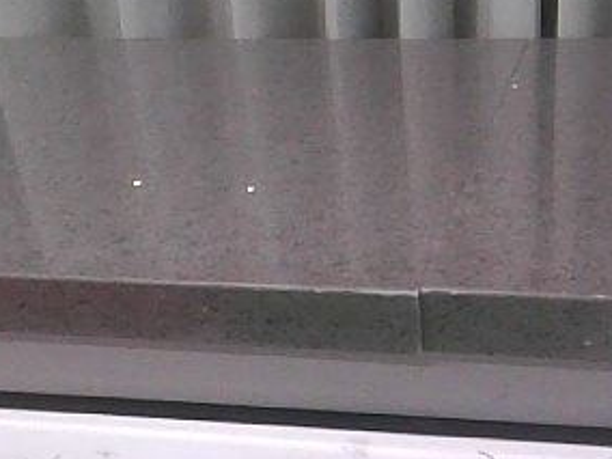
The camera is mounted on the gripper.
<question>Which one is closer up, the surface at x=14, y=24 or the surface at x=328, y=356? Answer in a sentence.</question>
<answer>Pretty sure it's the surface at x=328, y=356.</answer>
<question>Report the depth value at the surface at x=373, y=9. Tell me briefly.</question>
<answer>Roughly 120.0 centimetres.</answer>
<question>If I'm looking through this camera, how far away is the surface at x=309, y=434? Tell me briefly.</question>
<answer>62.4 centimetres or so.</answer>
<question>What's the camera's distance to the surface at x=477, y=386? Answer in a sentence.</question>
<answer>Its depth is about 60.4 centimetres.</answer>
<question>From this vantage point, how far off is the surface at x=117, y=175? Tell me briefly.</question>
<answer>79.5 centimetres from the camera.</answer>
<question>If I'm looking through this camera, how far away is the surface at x=279, y=451? Answer in a sentence.</question>
<answer>Its depth is about 60.9 centimetres.</answer>
<question>How far off is the surface at x=14, y=24 from the surface at x=117, y=175? Tell me briefly.</question>
<answer>~49.9 centimetres</answer>
<question>how far is the surface at x=477, y=386 from the surface at x=373, y=9 in real life
Tell me briefly.</question>
<answer>Around 68.4 centimetres, point to point.</answer>
